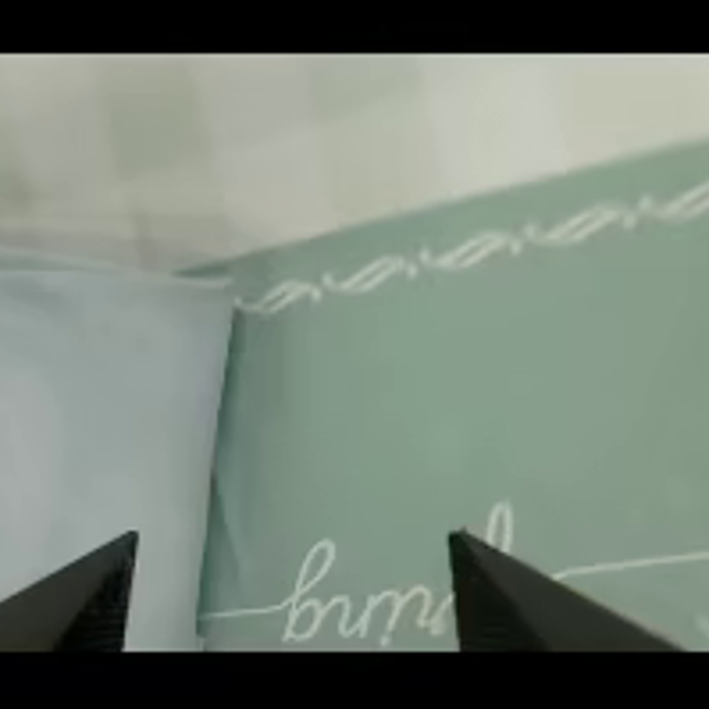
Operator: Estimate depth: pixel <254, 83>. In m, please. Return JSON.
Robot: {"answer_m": 0.303}
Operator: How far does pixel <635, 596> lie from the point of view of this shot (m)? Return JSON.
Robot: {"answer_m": 0.276}
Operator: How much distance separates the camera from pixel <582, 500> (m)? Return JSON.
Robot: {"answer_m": 0.279}
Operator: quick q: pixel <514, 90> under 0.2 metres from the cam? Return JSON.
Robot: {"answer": false}
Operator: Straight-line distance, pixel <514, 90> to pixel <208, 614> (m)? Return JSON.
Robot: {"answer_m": 0.226}
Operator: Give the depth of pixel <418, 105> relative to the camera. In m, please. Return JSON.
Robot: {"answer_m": 0.289}
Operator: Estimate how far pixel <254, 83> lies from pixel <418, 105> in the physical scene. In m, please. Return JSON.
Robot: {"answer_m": 0.062}
